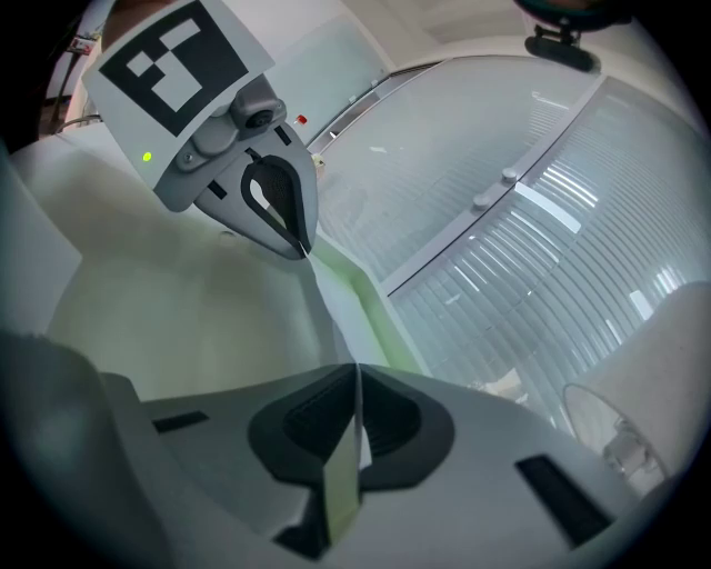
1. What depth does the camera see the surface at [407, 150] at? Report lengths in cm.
~44.8 centimetres
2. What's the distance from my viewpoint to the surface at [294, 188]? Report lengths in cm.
~12.0 centimetres
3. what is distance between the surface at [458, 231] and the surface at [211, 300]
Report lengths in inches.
~14.4 inches
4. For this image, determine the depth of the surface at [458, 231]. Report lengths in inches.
~10.5 inches
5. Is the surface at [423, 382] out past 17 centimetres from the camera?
No
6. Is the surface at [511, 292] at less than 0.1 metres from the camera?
No
